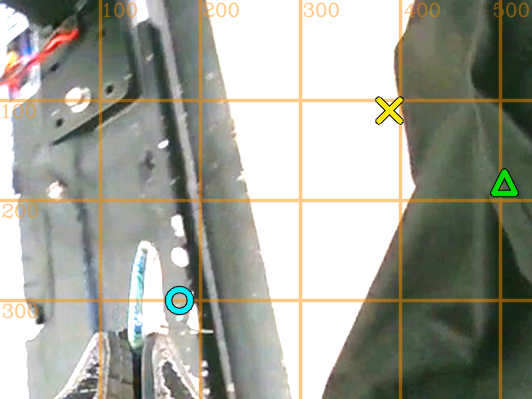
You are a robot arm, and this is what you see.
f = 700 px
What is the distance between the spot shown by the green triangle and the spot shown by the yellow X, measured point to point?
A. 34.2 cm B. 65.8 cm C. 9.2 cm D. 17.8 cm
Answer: C
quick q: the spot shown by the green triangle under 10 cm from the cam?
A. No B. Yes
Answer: A
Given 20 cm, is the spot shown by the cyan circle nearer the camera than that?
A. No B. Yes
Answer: A
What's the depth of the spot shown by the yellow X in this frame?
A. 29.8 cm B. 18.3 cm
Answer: A
